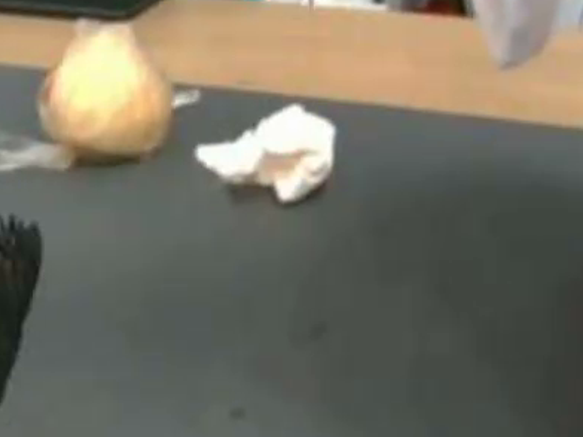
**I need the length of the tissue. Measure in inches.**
2.8 inches

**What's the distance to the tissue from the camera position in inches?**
16.9 inches

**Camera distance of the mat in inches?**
13.4 inches

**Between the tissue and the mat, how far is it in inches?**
4.5 inches

